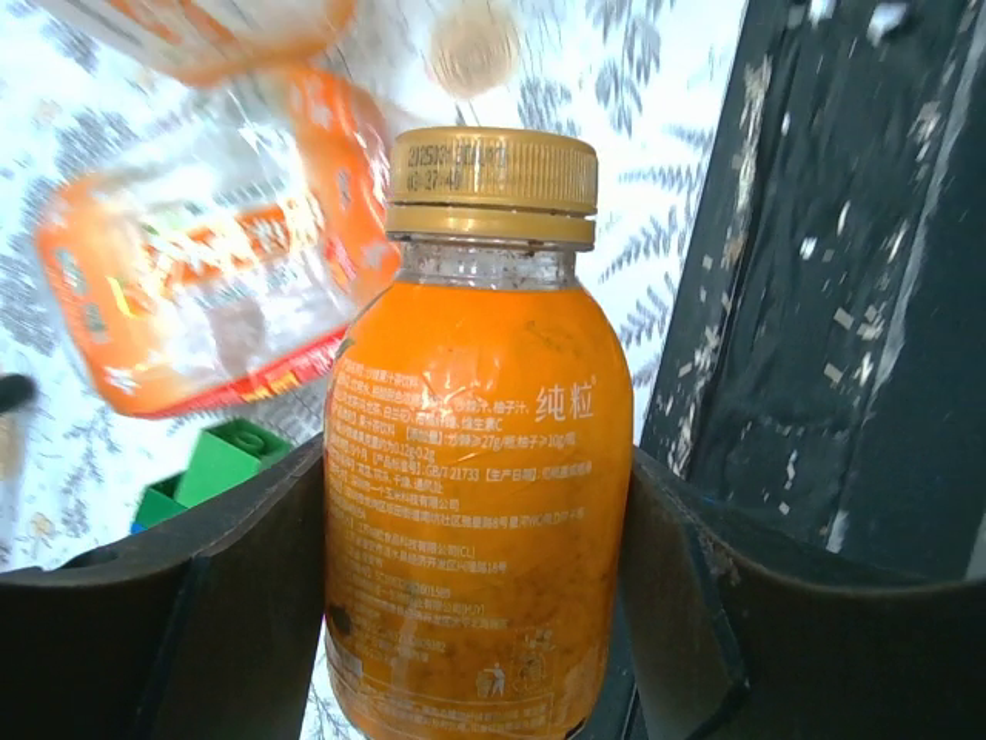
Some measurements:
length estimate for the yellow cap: 37 mm
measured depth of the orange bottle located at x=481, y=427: 95 mm
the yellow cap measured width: 17 mm
